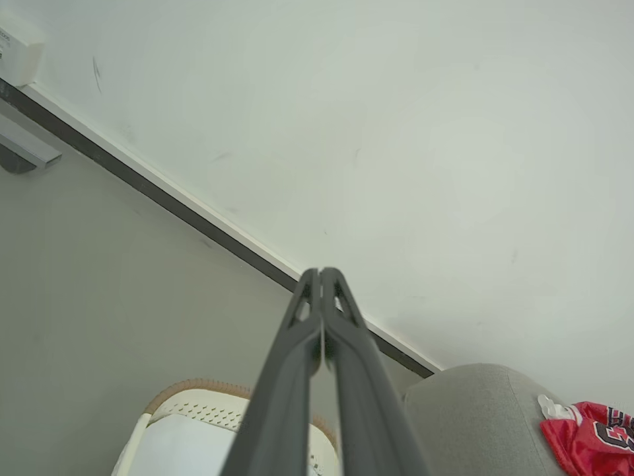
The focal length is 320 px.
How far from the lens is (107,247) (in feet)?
1.91

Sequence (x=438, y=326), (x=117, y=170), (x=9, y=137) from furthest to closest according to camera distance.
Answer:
(x=438, y=326), (x=117, y=170), (x=9, y=137)

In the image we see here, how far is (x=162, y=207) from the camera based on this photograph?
0.73m

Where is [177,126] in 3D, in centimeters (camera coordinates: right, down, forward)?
(-27.1, -21.7, 63.0)

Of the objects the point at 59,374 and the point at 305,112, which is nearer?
the point at 59,374

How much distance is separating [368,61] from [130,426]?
2.202 feet

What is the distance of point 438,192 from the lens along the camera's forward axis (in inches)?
25.86

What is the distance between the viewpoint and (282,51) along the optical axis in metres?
0.55

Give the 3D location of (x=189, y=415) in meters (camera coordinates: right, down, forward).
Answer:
(-0.170, 0.236, 0.410)

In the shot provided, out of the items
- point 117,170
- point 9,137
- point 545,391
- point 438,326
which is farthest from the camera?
point 438,326

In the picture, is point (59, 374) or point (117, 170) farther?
point (117, 170)

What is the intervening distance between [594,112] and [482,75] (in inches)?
8.28

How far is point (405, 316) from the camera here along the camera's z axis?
85.8 cm

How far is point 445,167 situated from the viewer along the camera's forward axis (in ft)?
2.06

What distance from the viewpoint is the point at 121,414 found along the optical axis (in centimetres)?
43.4

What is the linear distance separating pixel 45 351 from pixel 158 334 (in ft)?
0.52

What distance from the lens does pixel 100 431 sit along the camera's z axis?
0.41m

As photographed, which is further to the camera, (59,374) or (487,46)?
(487,46)

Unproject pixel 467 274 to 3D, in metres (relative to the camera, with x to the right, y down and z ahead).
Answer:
(0.358, 0.088, 0.760)

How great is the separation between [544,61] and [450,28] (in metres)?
0.16

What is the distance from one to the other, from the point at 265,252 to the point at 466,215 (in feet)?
1.49

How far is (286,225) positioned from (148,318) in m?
0.34

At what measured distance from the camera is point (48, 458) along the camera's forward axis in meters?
0.35
